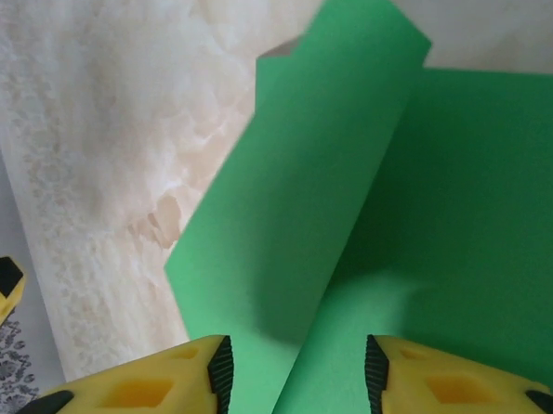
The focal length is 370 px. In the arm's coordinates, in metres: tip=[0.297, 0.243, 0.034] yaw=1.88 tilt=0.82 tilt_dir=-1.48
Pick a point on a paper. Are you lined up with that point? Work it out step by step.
Paper: pixel (446, 221)
Spot straight below the gripper: (352, 319)
Gap right in the picture ≈ 0.024 m
Gap up in the picture ≈ 0.035 m
Picture right, in the arm's axes = (cos(yaw), sin(yaw)) = (cos(1.88), sin(1.88)) = (-0.304, 0.953)
Picture up, in the arm's axes = (-sin(yaw), cos(yaw)) = (-0.953, -0.304)
Move = gap right × picture right + gap up × picture up = 0.024 × (-0.304, 0.953) + 0.035 × (-0.953, -0.304) = (-0.041, 0.012) m
Goal = tip + move = (0.297, 0.243) + (-0.041, 0.012) = (0.256, 0.255) m
Length of the move = √((-0.041)² + 0.012²) = 0.043 m
Lined up (within 0.02 m)? 0.043 ≥ 0.02, so no
